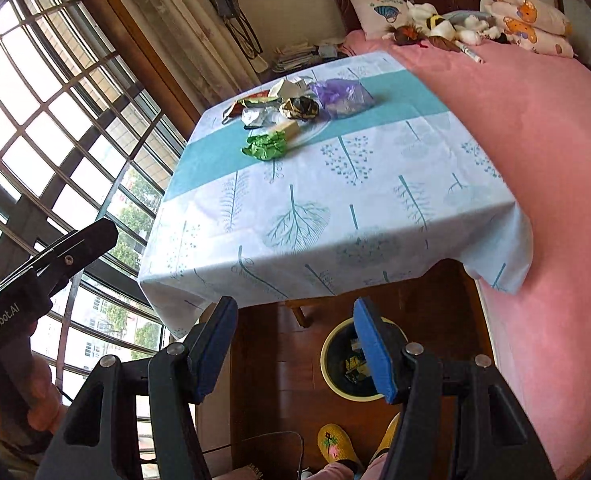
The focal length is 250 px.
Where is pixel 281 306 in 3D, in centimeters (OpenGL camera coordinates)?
(-6.1, -27.9, -102.1)

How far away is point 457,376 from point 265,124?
1.861 ft

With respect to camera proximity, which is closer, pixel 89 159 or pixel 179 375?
pixel 179 375

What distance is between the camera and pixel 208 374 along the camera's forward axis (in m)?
0.075

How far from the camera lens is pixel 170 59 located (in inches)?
32.41

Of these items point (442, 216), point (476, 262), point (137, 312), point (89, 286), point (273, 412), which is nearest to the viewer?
point (442, 216)

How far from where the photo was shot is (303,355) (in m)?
0.883

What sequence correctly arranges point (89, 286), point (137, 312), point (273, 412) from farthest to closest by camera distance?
point (273, 412), point (137, 312), point (89, 286)

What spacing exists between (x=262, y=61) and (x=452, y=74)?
3.290 feet

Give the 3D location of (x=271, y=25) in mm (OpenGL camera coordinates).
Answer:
(-163, 1411, -1171)

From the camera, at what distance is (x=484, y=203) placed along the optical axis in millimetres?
253

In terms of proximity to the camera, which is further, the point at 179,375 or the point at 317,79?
the point at 317,79

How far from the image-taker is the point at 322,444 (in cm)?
61.0

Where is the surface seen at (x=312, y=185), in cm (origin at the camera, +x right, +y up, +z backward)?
(2.6, 8.3, -37.6)

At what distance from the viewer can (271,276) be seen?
37.3cm

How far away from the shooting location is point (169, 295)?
0.456 metres

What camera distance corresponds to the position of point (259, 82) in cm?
121.2

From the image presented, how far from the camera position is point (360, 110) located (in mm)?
434

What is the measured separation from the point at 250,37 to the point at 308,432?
196.3 cm

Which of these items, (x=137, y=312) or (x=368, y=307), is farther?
(x=137, y=312)

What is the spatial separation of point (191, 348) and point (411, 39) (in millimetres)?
1429

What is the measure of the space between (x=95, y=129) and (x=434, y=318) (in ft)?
4.473

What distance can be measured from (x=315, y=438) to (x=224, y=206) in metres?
0.847
